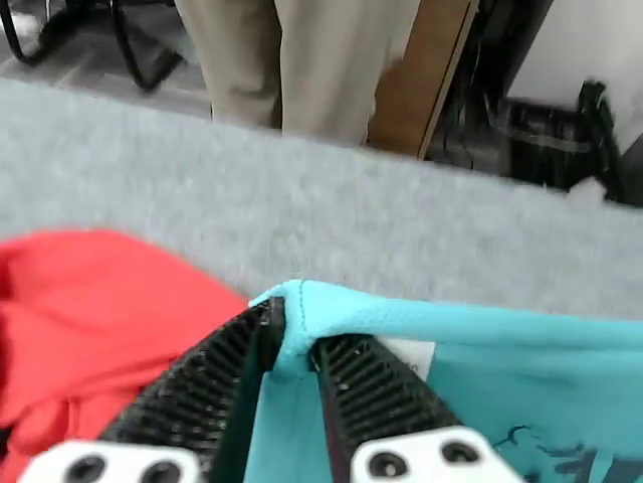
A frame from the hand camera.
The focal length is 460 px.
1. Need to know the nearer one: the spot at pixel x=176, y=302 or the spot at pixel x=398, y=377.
The spot at pixel x=398, y=377.
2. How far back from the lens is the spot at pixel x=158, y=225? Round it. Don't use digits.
Thirteen inches.
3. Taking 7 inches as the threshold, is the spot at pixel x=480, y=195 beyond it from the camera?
Yes.
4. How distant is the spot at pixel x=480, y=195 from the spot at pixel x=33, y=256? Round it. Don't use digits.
Twelve inches.
